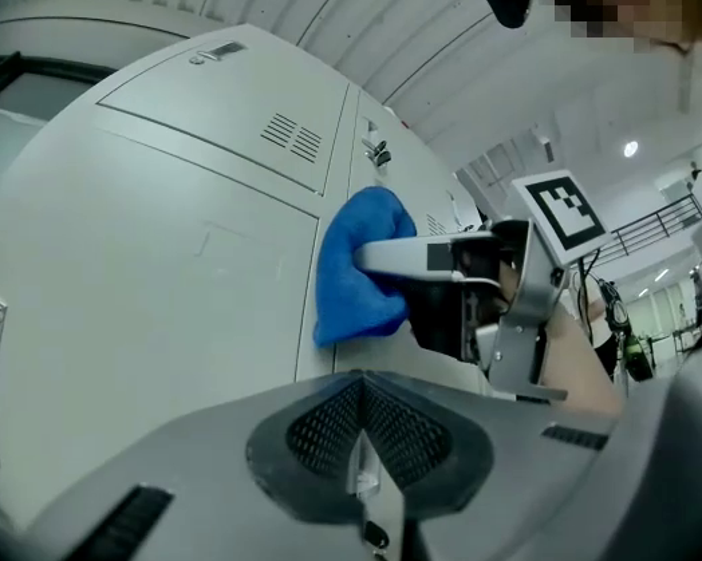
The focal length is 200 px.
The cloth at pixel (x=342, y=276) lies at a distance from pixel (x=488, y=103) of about 176.1 cm.
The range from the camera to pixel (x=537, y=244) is 9.2 cm.
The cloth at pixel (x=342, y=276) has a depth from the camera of 14.1 cm.
